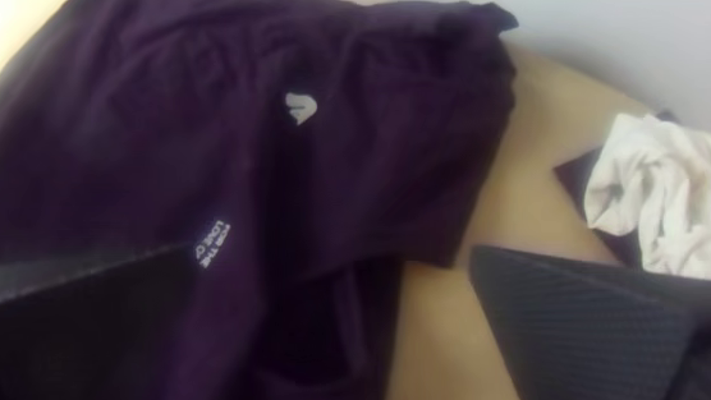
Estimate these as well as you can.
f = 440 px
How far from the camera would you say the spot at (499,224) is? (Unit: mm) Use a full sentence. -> Looking through the camera, the spot at (499,224) is about 348 millimetres away.
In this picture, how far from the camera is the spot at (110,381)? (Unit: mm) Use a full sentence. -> The estimated depth of the spot at (110,381) from the camera is 68 millimetres.
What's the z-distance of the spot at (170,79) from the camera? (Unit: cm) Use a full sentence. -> The z-distance from the camera to the spot at (170,79) is 40 centimetres.
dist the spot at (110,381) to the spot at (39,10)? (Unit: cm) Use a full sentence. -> The distance from the spot at (110,381) to the spot at (39,10) is 65 centimetres.
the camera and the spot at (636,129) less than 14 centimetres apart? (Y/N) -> N
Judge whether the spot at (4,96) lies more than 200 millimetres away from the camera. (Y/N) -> Y
